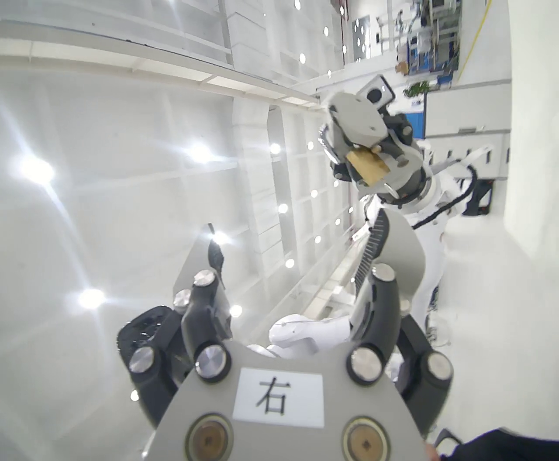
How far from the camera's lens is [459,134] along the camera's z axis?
209.8cm

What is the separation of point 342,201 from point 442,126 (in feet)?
16.622

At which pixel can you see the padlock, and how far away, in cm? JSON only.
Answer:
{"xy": [367, 163], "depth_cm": 21.3}

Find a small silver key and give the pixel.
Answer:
(388, 188)

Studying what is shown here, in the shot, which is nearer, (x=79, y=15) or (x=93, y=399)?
(x=79, y=15)

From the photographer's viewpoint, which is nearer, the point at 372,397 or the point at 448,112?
the point at 372,397

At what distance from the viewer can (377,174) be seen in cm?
21.4

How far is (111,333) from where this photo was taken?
8.904ft

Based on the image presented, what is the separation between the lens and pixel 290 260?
5.243m

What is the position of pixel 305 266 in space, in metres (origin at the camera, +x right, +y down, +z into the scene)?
(0.662, 1.344, 5.771)

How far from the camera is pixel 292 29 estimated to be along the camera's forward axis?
16.271 feet

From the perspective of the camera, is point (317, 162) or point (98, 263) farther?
point (317, 162)

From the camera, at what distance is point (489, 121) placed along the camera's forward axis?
194.3 centimetres

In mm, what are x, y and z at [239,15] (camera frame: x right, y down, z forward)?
(-754, -3564, 3490)

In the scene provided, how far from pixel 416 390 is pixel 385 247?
0.057m

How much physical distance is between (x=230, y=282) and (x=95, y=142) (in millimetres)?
3046

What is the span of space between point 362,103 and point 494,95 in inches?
107.50

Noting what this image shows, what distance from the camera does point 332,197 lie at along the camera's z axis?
267.41 inches

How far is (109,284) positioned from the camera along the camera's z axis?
267.3cm
